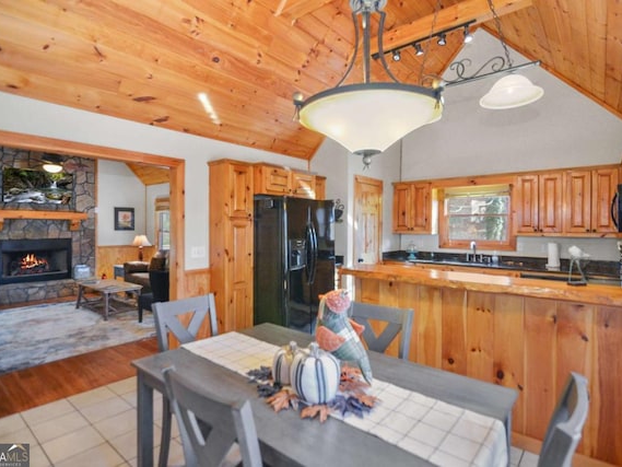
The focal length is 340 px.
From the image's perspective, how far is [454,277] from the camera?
2302 mm

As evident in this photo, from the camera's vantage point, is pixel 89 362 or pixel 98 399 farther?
pixel 89 362

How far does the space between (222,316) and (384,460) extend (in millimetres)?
2932

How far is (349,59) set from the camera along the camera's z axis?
3632 millimetres

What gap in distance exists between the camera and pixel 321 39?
10.6 feet

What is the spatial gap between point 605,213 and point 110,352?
5.80 meters

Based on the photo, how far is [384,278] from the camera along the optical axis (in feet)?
8.08

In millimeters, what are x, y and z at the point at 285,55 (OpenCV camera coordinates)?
(-239, -1681, 3205)

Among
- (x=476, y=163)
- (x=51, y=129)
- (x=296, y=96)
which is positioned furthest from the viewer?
(x=476, y=163)

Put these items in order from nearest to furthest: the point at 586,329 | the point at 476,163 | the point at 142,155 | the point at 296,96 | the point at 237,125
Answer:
the point at 296,96
the point at 586,329
the point at 142,155
the point at 237,125
the point at 476,163

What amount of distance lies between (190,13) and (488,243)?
182 inches

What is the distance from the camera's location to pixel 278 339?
1983 millimetres

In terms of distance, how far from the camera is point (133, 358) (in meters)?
3.68

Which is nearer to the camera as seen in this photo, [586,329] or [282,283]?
[586,329]

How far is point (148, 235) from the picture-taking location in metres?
8.33

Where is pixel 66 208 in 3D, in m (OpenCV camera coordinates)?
(-4.99, -0.51, 6.90)

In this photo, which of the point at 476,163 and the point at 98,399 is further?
the point at 476,163

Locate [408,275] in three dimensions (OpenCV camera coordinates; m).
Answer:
(0.69, 0.29, 2.42)

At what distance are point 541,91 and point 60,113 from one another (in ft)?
11.6

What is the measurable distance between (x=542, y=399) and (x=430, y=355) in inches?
26.4

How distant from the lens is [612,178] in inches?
152

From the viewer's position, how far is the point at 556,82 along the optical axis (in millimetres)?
4270

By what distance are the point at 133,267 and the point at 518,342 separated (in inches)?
259
